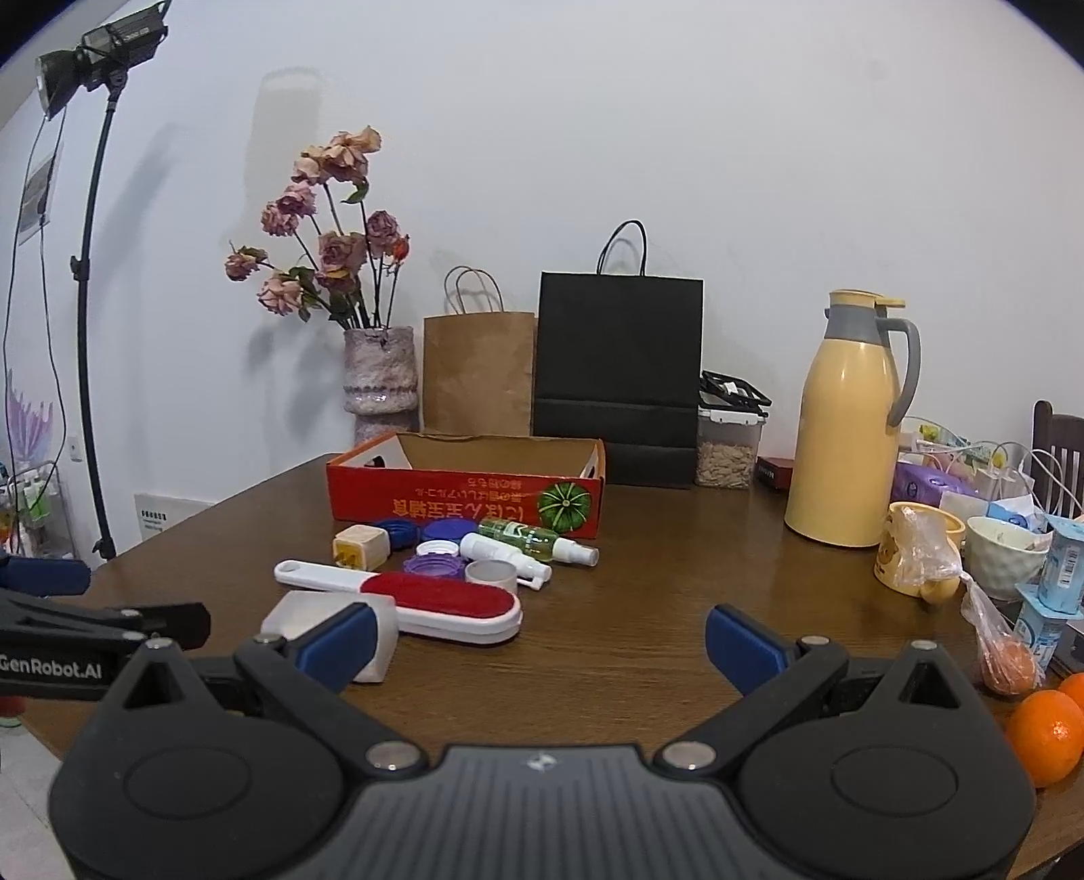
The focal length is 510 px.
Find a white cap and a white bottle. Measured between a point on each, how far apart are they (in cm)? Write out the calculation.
White cap: pixel (566, 551), depth ≈ 48.4 cm
White bottle: pixel (532, 573), depth ≈ 44.6 cm
Difference in the image plane ≈ 3.5 cm
Depth difference = 48.4 - 44.6 = 3.8 cm
Total distance = √(difference in the image plane² + depth difference²) = √(3.5² + 3.8²) = 5.2 cm
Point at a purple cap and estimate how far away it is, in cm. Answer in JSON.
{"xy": [449, 563], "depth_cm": 44.6}
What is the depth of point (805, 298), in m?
0.770
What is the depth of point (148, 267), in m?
0.933
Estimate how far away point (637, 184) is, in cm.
75.9
